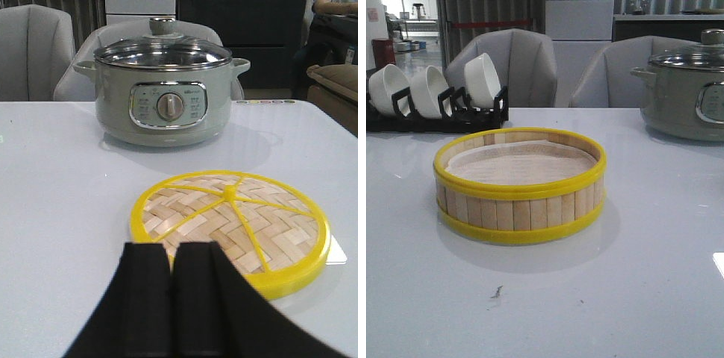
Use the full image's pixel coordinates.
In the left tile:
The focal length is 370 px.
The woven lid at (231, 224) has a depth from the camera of 15 inches.
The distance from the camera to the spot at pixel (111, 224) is 17 inches.
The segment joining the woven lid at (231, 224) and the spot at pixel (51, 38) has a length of 49 inches.
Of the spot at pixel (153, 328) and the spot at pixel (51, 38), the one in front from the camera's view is the spot at pixel (153, 328).
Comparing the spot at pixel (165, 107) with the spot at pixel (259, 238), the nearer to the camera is the spot at pixel (259, 238).
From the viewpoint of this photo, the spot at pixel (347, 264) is 15 inches away.
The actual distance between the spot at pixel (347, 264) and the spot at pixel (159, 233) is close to 8 inches.
